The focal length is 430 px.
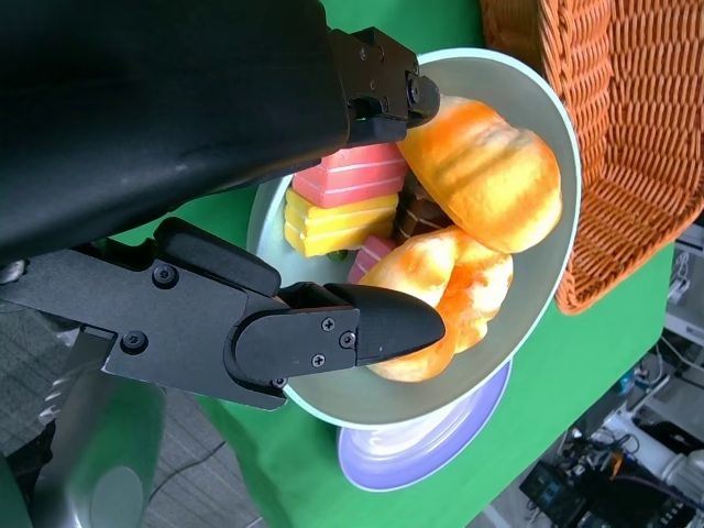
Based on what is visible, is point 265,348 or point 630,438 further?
point 630,438

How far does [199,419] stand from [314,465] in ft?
2.895

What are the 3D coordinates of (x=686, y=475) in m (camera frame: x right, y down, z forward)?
(1.599, 1.030, 2.081)

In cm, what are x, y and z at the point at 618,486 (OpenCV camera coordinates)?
(134.4, 115.1, 220.8)

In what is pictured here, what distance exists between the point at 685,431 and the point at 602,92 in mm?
2928

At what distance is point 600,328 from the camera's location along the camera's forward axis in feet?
1.788

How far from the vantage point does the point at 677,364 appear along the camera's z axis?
9.290 ft

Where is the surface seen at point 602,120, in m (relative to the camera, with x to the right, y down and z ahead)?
(0.208, -0.124, 0.366)

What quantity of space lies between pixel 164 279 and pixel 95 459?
0.330 m

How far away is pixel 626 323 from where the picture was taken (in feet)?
1.902

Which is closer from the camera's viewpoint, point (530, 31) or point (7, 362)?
point (530, 31)

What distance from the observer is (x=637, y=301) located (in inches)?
22.52

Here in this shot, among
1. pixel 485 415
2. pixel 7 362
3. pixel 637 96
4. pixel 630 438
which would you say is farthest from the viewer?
pixel 630 438

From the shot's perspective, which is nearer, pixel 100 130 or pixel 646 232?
pixel 100 130

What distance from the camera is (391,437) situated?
1.335ft

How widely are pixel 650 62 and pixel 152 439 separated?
1.761 feet

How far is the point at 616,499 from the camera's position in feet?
7.179

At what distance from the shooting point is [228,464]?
125.7cm

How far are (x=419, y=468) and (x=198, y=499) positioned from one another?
1.104 metres

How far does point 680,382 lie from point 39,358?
3.515 meters

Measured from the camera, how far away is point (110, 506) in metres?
0.335

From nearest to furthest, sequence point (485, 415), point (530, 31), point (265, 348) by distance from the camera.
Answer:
point (265, 348) → point (530, 31) → point (485, 415)

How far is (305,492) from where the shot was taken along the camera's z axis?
0.385 metres
